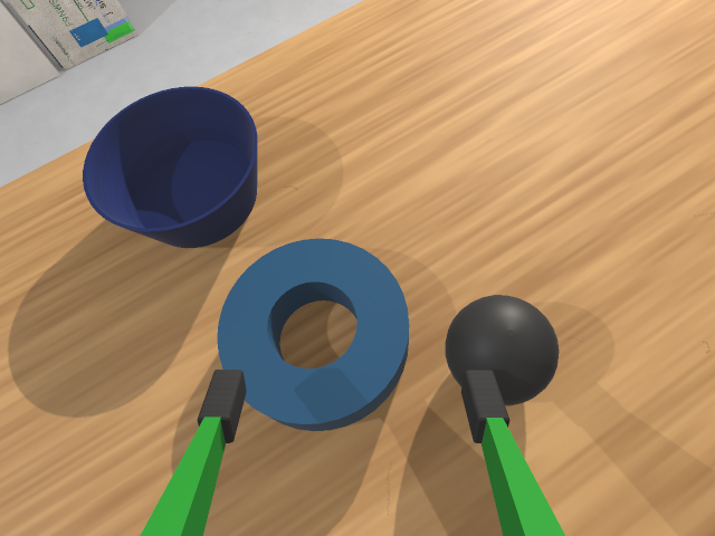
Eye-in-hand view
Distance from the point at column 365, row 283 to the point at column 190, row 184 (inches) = 3.9
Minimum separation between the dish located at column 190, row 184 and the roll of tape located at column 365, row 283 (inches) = 0.9
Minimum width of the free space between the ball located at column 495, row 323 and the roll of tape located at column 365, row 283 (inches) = 0.5
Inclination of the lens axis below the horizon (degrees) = 64
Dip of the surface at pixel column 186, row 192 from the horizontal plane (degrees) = 0
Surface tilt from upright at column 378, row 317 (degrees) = 90
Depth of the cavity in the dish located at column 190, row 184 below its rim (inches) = 1.0
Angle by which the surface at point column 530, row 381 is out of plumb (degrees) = 38
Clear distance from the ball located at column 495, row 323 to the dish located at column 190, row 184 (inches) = 3.6
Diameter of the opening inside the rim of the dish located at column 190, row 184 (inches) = 2.7
